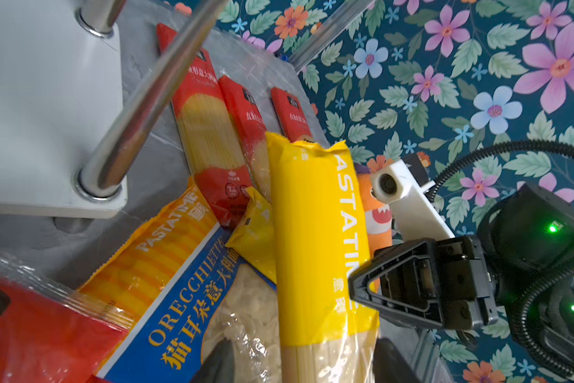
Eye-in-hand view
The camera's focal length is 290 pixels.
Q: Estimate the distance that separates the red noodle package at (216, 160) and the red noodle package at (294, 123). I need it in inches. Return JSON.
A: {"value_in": 9.4}
